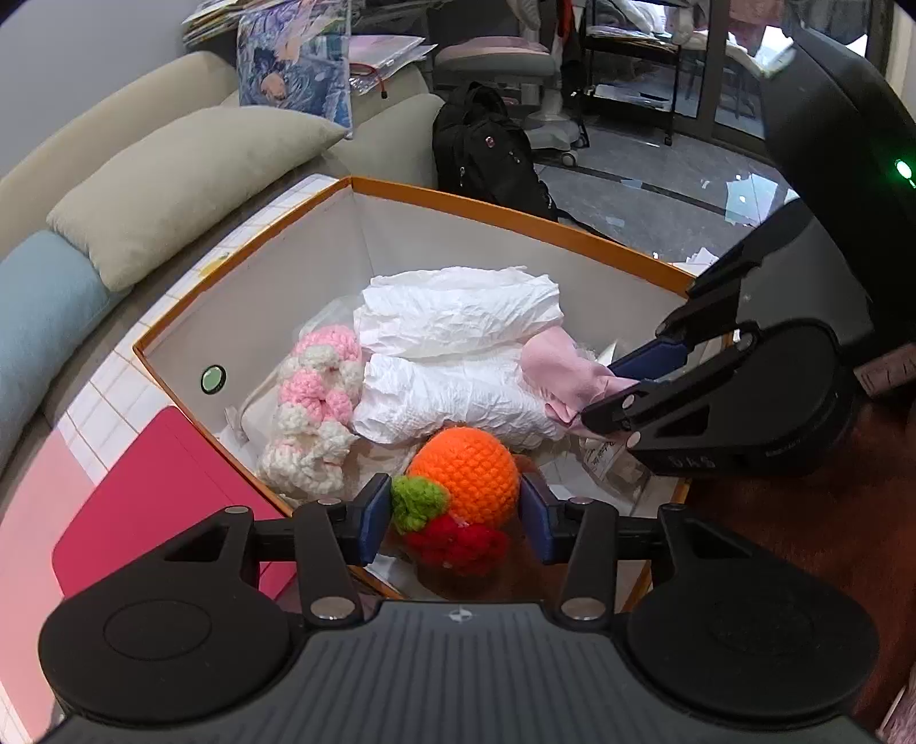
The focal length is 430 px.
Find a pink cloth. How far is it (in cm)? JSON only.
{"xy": [564, 372], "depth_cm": 20.4}
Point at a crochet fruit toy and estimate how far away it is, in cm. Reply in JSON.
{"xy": [467, 478], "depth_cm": 13.6}
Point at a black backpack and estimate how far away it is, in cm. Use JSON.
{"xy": [487, 154], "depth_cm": 78.1}
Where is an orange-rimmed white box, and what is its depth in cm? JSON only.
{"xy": [515, 214], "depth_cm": 25.0}
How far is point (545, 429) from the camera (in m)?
0.22
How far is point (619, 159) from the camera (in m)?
1.33
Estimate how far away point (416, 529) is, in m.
0.13
